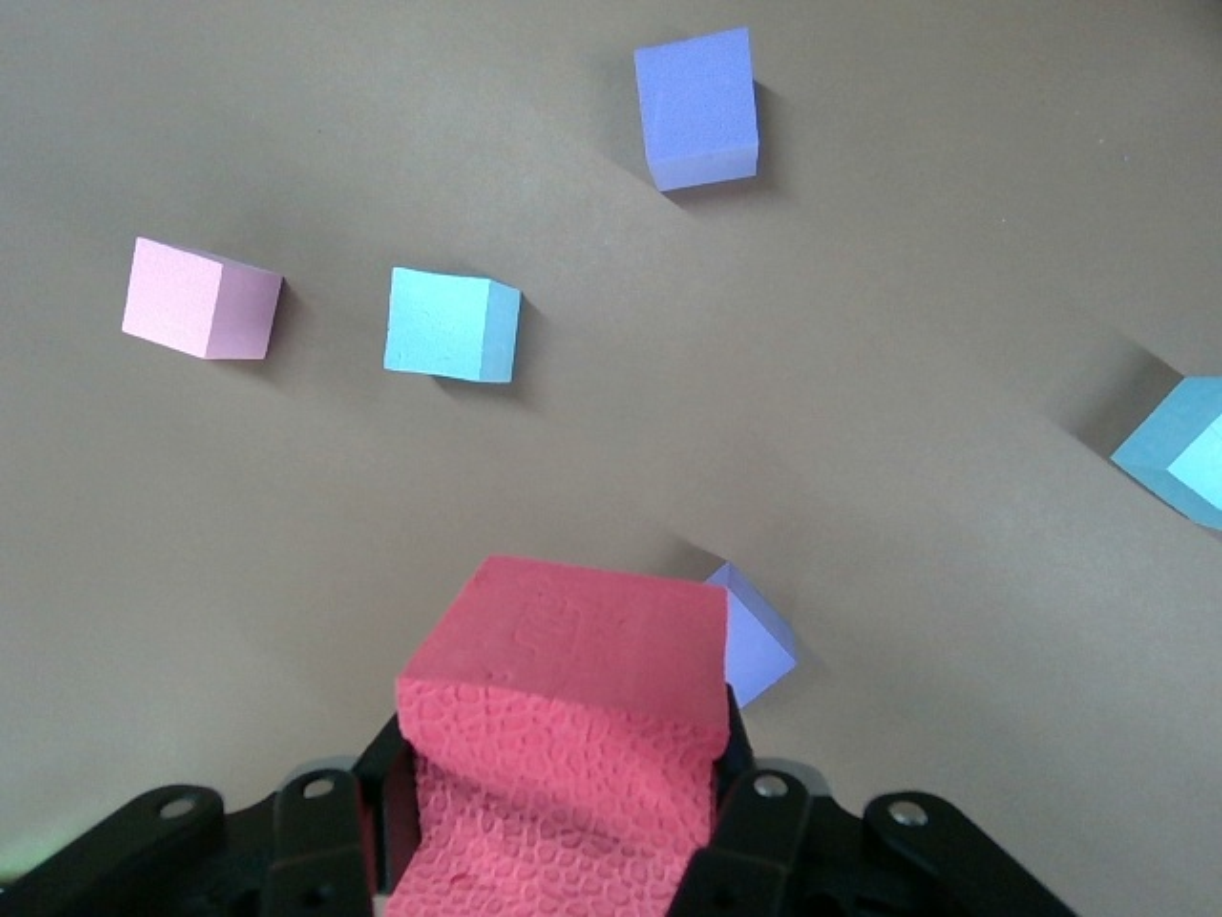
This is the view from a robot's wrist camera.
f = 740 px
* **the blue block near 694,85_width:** 5.9cm
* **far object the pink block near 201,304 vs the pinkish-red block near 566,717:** The pink block
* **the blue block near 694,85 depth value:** 39.0cm
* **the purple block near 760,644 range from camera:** 42.0cm
